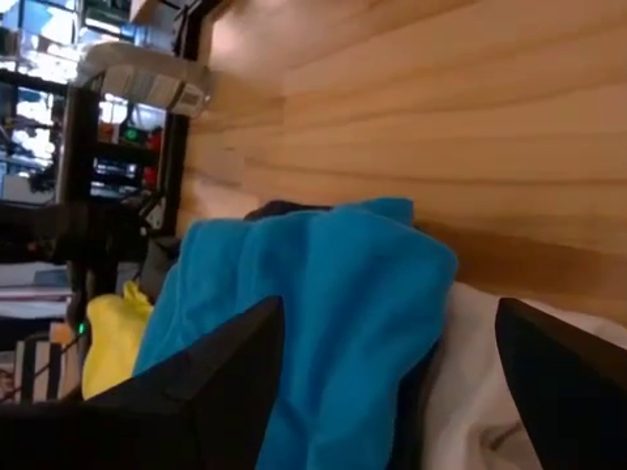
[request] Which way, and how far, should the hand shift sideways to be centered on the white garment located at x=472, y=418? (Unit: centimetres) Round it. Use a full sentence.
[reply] The lateral shift required before the jaws line up with the white garment located at x=472, y=418 is 3 centimetres to the right.
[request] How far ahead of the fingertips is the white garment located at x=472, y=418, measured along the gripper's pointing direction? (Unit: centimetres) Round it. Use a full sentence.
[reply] The approach depth from the fingertips to the white garment located at x=472, y=418 is about 2 centimetres.
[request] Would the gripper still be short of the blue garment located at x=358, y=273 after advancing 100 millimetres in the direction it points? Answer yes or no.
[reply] no
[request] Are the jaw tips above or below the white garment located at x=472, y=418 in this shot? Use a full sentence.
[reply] The jaw tips appear above the white garment located at x=472, y=418 in the shot.
